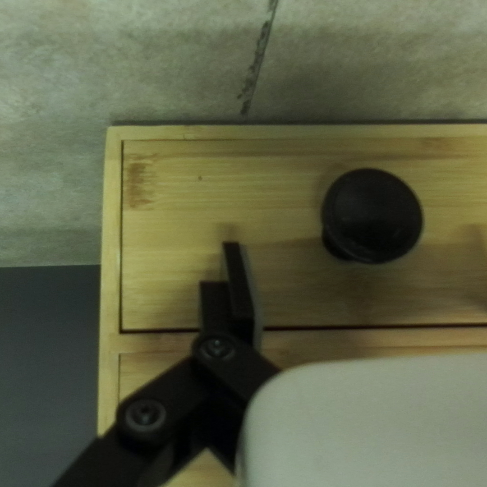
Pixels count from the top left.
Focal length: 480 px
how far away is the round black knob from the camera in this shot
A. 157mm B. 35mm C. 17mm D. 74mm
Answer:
A. 157mm
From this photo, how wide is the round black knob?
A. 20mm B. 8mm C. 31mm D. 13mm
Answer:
C. 31mm
